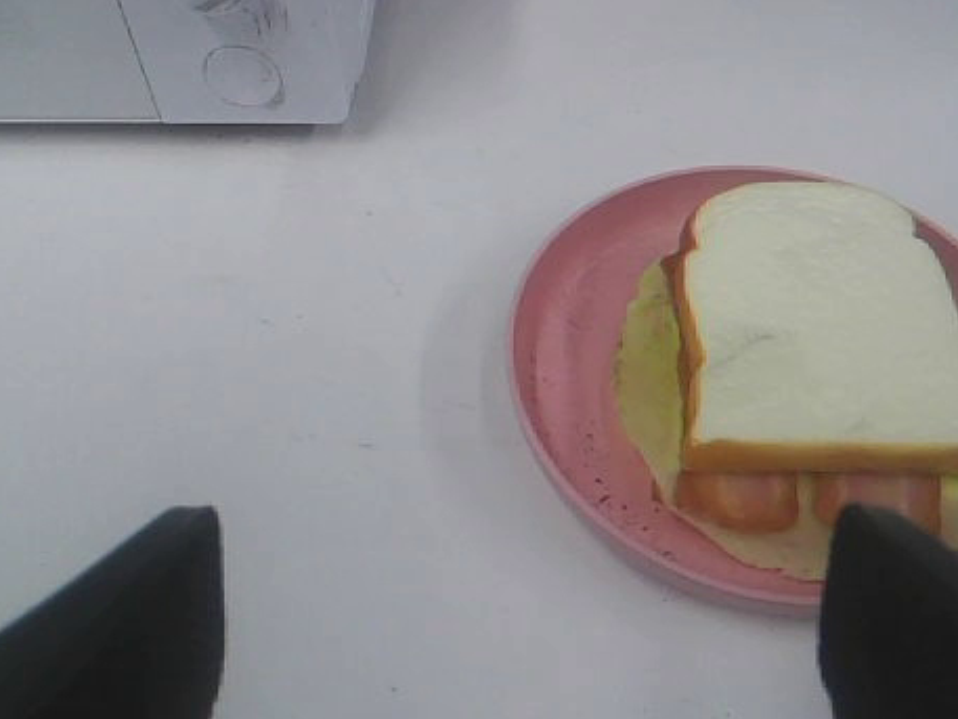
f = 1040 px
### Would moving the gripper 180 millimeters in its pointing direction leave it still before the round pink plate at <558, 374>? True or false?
True.

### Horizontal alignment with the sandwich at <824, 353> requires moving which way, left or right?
Right, no doubt.

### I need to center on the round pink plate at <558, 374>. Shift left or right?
My answer: right.

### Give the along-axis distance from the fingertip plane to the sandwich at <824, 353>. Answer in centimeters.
The sandwich at <824, 353>: 24.6 centimeters.

